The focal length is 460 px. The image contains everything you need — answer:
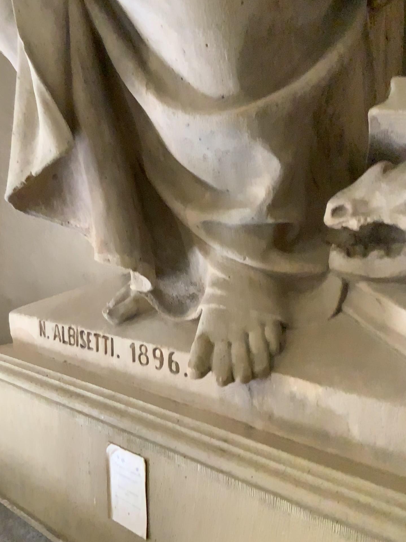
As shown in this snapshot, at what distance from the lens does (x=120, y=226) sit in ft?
3.43

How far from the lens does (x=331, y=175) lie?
117 cm

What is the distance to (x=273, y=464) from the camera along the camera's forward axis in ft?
2.88

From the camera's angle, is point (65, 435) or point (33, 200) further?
point (65, 435)

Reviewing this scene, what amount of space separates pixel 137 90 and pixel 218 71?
198 millimetres

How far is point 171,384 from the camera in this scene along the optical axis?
3.76 feet

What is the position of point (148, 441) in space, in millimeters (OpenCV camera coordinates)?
(-130, 404, 1085)

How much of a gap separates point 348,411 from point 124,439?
1.87 ft

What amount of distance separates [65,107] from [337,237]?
71 centimetres

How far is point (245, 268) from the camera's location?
1.06 meters

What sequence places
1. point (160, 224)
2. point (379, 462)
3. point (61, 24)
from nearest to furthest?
1. point (379, 462)
2. point (61, 24)
3. point (160, 224)

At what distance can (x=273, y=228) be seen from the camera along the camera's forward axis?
3.56 ft

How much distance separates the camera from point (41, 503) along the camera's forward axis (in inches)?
56.1

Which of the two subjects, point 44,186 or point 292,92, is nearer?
point 292,92

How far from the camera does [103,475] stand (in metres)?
1.21

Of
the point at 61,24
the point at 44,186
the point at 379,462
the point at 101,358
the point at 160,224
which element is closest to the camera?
the point at 379,462

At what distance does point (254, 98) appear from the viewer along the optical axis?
90 centimetres

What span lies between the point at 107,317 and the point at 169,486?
0.50 metres

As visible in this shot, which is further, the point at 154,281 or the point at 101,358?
the point at 101,358

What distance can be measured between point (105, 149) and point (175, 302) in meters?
0.45

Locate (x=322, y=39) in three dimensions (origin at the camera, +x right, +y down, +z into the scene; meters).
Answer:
(0.26, -0.51, 1.00)

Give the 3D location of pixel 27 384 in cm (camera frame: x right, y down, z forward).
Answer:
(-55, 35, 144)

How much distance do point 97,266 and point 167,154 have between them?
142 centimetres
